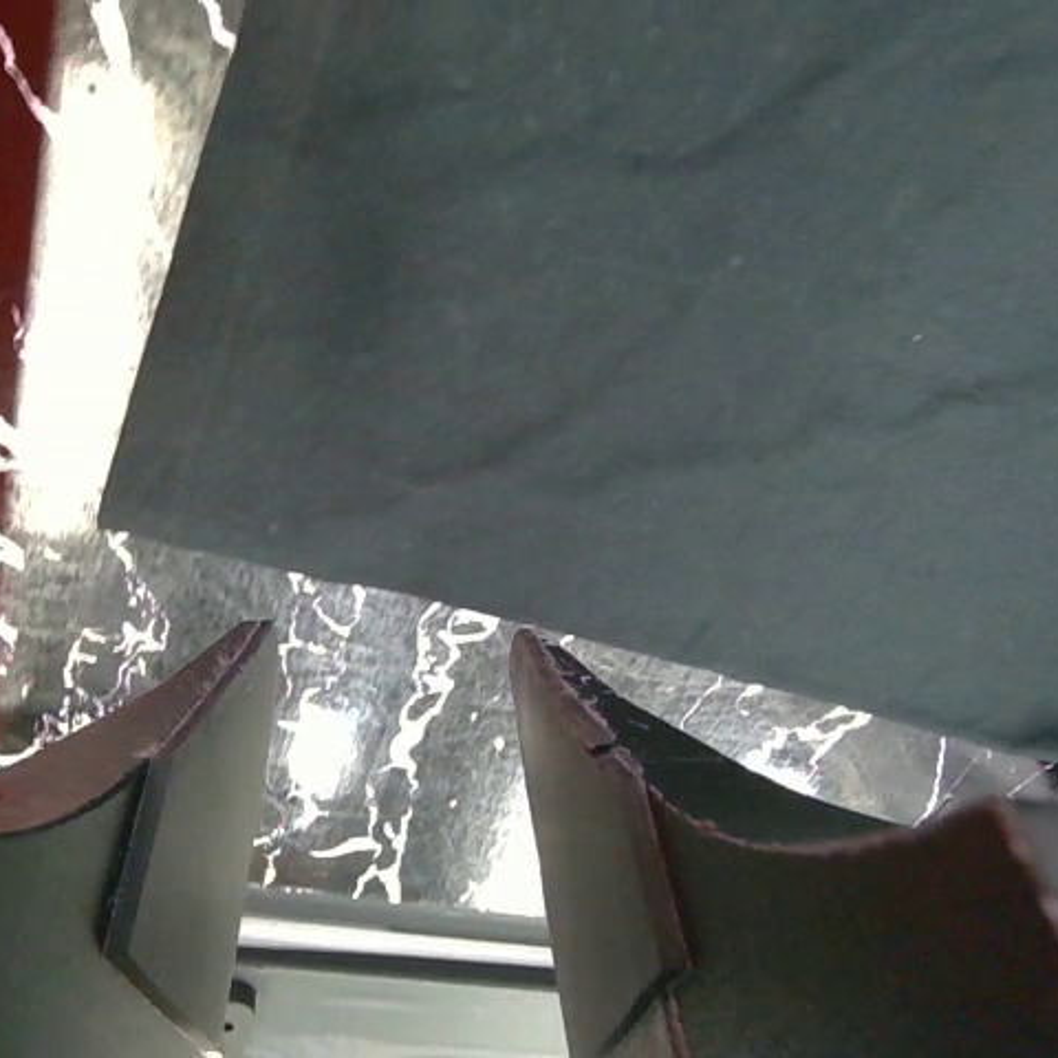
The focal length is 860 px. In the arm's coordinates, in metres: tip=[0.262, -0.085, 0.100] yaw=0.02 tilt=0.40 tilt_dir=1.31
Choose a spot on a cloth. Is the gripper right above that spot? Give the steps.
Cloth: at (662, 329)
Where the gripper would land: (357, 450)
Offset right in the image ≈ 0.080 m
Offset up in the image ≈ 0.031 m
Image right, in the arm's axes = (cos(yaw), sin(yaw)) = (cos(0.02), sin(0.02)) = (1.000, 0.020)
Image up, in the arm's axes = (-sin(yaw), cos(yaw)) = (-0.020, 1.000)
Move = offset right × image right + offset up × image up = 0.080 × (1.000, 0.020) + 0.031 × (-0.020, 1.000) = (0.079, 0.033) m
Target = tip + move = (0.262, -0.085) + (0.079, 0.033) = (0.341, -0.052) m
Distance to move = √(0.079² + 0.033²) = 0.086 m
Lined up (within 0.02 m)? 0.086 ≥ 0.02, so no
